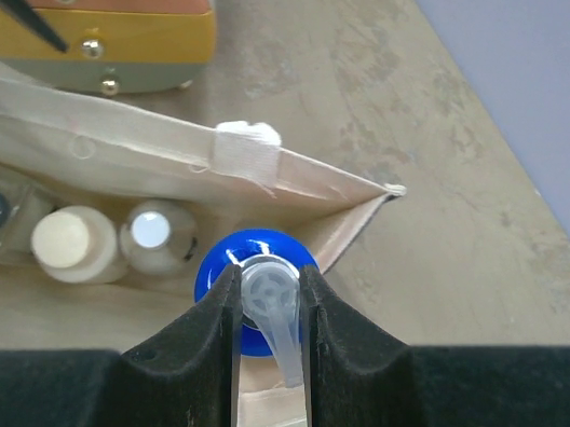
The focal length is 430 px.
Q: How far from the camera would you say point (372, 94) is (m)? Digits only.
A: 0.591
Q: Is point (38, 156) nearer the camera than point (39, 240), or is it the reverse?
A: point (38, 156)
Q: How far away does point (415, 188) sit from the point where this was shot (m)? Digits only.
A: 0.579
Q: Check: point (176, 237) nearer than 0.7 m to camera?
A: Yes.
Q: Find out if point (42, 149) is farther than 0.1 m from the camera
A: Yes.
